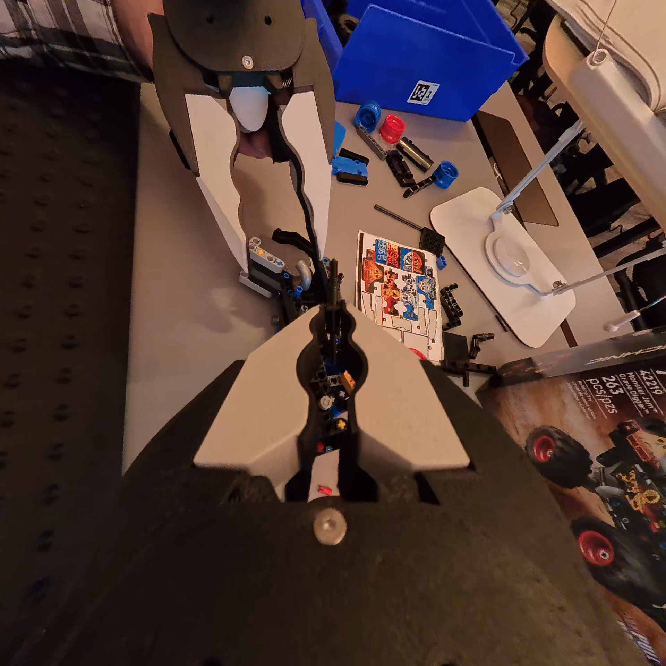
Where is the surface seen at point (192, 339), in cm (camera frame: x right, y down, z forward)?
(-11.1, 0.5, 22.0)

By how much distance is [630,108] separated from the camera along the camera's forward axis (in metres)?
0.221

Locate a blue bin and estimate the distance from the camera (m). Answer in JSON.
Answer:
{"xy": [425, 54], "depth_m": 0.355}

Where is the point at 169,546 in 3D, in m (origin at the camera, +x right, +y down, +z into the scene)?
(-0.027, 0.036, 0.047)

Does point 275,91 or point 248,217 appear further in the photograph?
point 248,217

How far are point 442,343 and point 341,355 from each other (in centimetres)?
17.3

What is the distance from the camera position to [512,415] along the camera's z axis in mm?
265

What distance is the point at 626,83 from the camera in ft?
0.731

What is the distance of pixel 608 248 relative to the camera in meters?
1.552

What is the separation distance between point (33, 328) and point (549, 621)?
25.6 cm

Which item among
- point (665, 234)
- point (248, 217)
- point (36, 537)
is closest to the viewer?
point (36, 537)

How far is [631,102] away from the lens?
220 mm

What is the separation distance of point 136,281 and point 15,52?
0.597 ft

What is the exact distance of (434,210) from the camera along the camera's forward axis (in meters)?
0.373

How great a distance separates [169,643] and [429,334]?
0.973 ft

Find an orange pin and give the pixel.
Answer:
[348,378]

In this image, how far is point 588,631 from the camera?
39mm

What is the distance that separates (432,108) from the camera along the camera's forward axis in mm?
442

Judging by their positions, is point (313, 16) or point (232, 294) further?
point (313, 16)
